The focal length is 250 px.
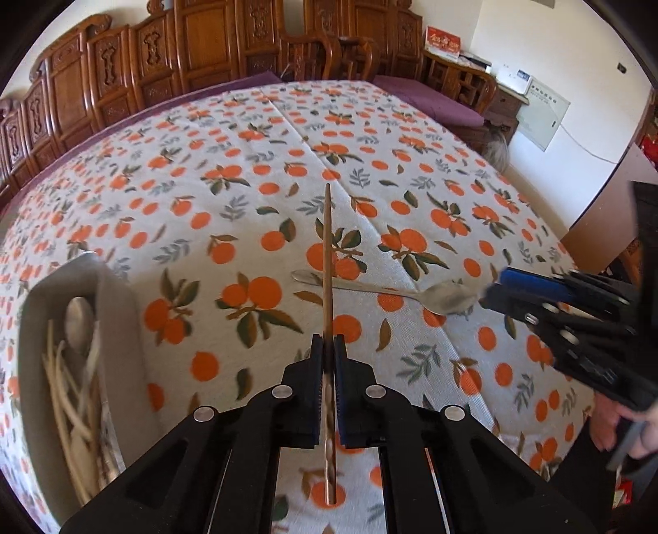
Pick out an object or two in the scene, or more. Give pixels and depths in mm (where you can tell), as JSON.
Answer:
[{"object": "metal spoon", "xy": [446, 297], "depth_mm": 192}, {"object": "grey utensil tray", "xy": [118, 324], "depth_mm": 121}, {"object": "long brown chopstick", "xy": [327, 254]}]

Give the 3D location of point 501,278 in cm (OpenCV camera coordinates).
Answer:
(13.0, -0.1, 15.9)

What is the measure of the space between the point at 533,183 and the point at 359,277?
173.3cm

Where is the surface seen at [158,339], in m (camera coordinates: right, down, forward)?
(-0.125, 0.044, 0.151)

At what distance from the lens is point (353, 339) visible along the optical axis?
6.64 inches

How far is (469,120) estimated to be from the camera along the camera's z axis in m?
0.77

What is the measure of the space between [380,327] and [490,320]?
0.336 feet

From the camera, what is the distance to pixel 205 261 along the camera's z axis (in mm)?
190

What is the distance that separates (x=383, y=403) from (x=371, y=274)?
13.8 centimetres

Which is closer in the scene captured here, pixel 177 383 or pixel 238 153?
pixel 177 383

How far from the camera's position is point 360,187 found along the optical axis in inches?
9.96

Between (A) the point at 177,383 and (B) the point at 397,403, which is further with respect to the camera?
(A) the point at 177,383

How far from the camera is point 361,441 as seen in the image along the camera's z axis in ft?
0.20

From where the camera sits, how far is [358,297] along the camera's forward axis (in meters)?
0.18

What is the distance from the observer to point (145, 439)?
9.5cm

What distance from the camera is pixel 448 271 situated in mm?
207

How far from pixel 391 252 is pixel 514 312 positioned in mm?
114
